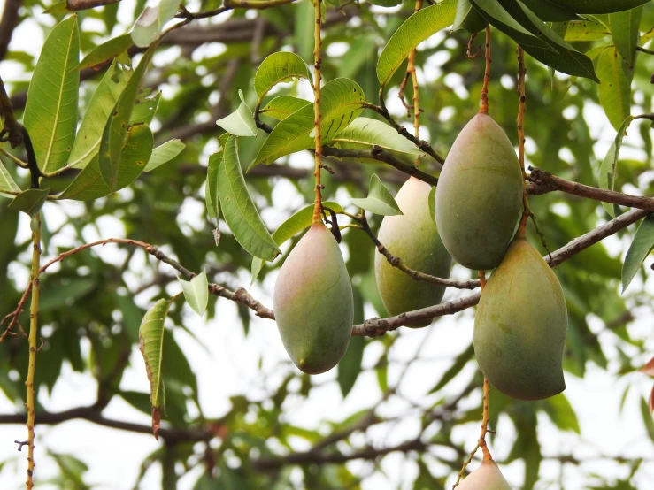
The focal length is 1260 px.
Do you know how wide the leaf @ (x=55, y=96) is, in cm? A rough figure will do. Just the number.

4

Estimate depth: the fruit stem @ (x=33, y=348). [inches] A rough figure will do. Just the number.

37

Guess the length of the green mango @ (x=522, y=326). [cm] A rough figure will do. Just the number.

10

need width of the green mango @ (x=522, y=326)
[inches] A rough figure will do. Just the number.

2

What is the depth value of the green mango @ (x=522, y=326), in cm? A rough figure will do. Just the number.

80

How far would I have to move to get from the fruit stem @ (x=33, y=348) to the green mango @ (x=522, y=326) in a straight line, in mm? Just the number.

367

